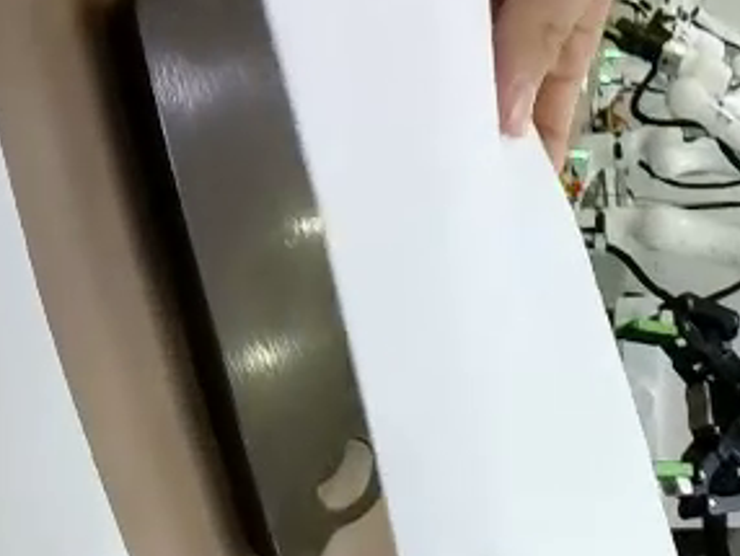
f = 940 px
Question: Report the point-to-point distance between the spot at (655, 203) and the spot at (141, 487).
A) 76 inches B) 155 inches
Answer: A

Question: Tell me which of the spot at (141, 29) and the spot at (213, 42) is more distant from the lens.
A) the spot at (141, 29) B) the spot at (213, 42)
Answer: B

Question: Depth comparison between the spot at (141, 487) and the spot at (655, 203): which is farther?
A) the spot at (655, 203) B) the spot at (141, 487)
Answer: A

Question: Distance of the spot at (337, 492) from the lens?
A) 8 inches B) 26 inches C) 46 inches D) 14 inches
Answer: B

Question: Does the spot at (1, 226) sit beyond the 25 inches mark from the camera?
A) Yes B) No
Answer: B

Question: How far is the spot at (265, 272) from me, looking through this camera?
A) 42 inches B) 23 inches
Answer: B

